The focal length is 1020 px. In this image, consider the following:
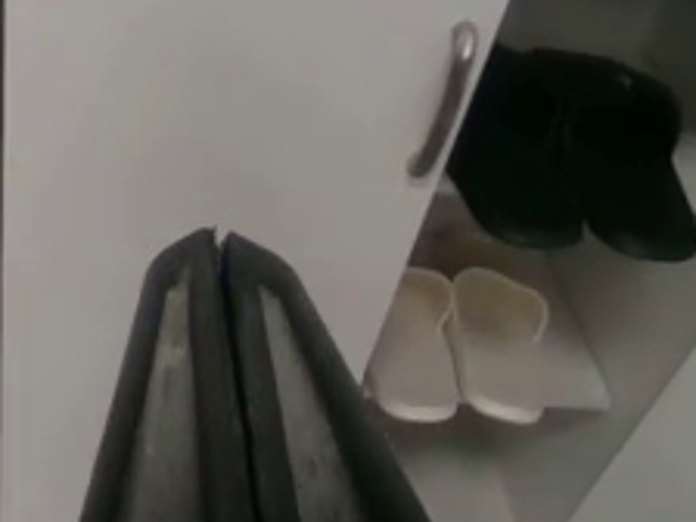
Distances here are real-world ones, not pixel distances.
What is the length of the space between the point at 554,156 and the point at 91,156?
0.347 m

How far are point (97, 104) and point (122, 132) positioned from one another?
0.073 feet

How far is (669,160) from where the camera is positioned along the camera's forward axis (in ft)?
2.572

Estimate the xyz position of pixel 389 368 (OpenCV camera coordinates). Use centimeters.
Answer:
(3.0, 9.0, 87.0)

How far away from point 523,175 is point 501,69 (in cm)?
10.4

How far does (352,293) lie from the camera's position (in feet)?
2.216

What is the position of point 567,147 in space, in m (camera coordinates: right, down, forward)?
(0.147, -0.079, 0.762)

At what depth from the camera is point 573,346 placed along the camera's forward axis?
3.216 feet

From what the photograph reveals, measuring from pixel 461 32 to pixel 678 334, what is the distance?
392 mm

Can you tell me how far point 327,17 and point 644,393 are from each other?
0.489 m

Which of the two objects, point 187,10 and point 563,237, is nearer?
point 187,10

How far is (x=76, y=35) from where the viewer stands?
1.642ft

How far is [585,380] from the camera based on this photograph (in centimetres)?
94.9

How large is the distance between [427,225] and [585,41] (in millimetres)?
208

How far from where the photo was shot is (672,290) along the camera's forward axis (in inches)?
33.94

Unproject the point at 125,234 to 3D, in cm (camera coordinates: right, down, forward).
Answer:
(-13.4, -1.6, 59.8)

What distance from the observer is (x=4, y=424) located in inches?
27.39

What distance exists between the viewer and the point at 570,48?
3.032ft

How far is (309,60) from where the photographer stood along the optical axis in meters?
0.544

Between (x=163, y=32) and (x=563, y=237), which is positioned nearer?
(x=163, y=32)
